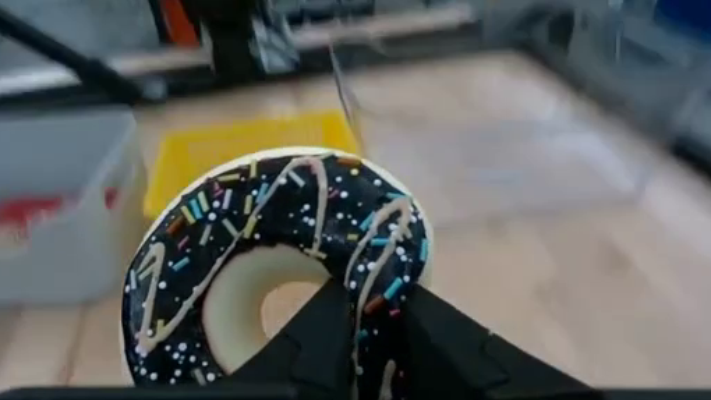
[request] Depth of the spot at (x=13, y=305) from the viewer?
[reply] Roughly 0.300 m.
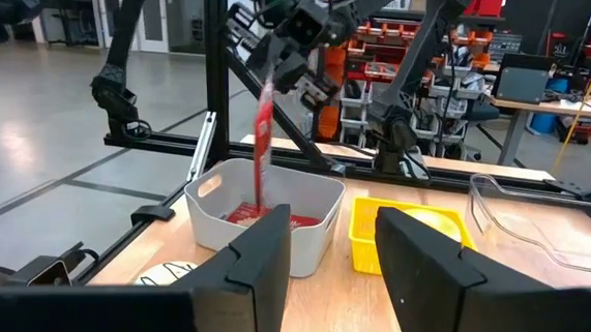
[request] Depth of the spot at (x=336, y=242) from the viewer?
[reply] Roughly 0.488 m.
